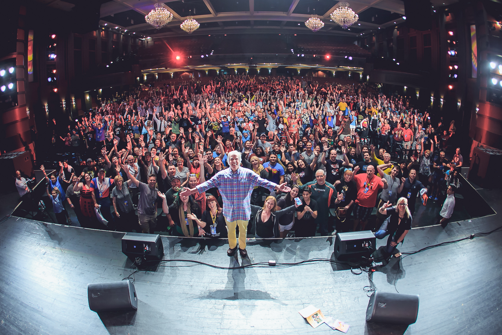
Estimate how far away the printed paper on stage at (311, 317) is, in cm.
243.4
